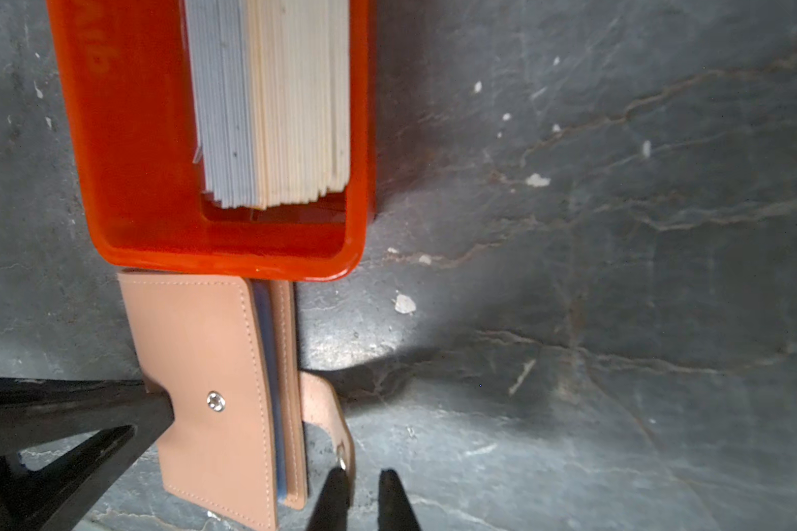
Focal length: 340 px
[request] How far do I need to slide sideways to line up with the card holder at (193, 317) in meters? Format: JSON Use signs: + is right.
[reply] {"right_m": -0.065}
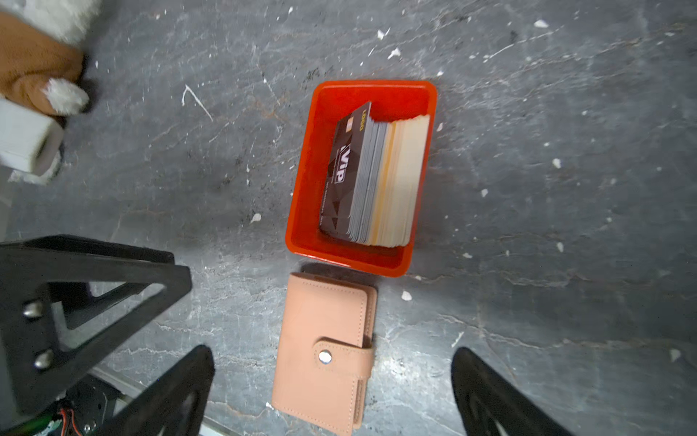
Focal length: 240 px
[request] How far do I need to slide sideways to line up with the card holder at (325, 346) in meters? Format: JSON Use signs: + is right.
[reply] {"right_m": -0.005}
